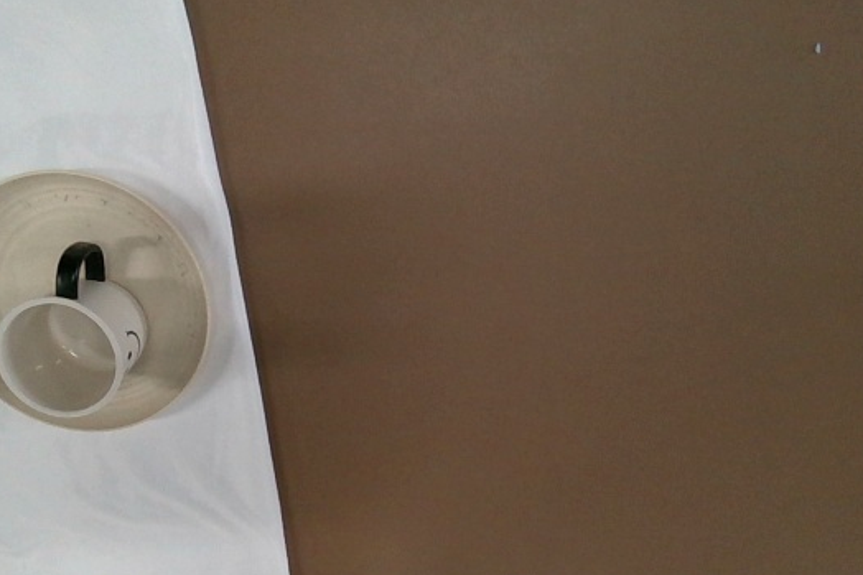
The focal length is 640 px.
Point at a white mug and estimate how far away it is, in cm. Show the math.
Location: (69, 343)
Edges: (20, 399), (121, 289)
Size in pixels = √((121 - 20)² + (399 - 289)²) = 149 px
Actual size ≈ 11.5 cm
Depth = focal length · actual size / size in pixels = 640 · 11.5 / 149 = 49.4 cm
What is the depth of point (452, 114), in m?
0.51
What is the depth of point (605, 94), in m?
0.50
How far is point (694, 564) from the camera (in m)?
0.65
